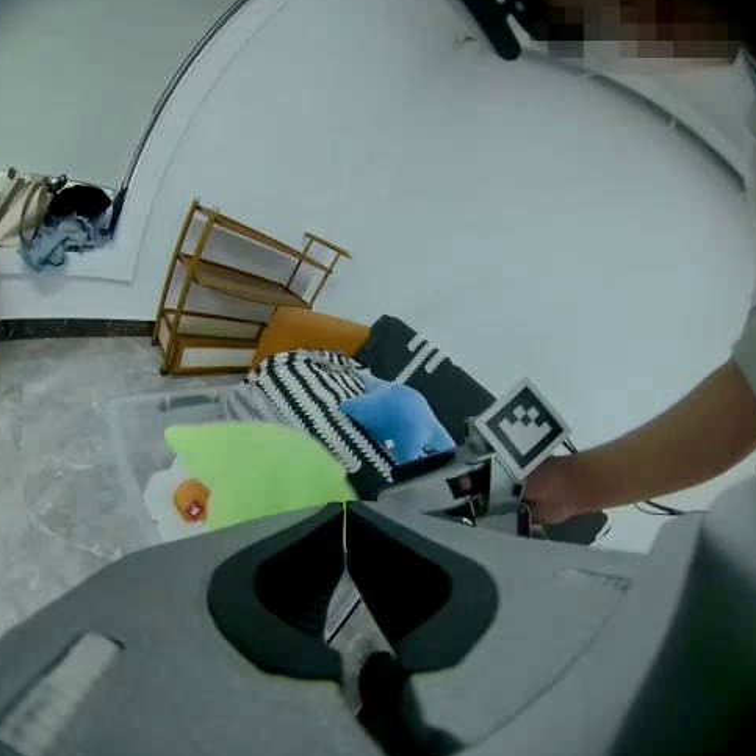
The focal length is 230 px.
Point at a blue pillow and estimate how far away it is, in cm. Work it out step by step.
Position in the image: (395, 414)
Edges: (380, 443), (423, 397)
Apparent span = √((423 − 380)² + (443 − 397)²) = 63 px
Real span ≈ 18.4 cm
Distance = focal length × real span / apparent span = 230 × 18.4 / 63 = 67.2 cm
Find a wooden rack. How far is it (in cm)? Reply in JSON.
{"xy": [198, 343], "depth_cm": 91.6}
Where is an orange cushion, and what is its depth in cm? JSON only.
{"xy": [291, 329], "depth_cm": 71.2}
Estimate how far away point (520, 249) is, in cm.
85.1
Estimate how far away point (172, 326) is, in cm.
77.8
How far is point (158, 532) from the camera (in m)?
0.434
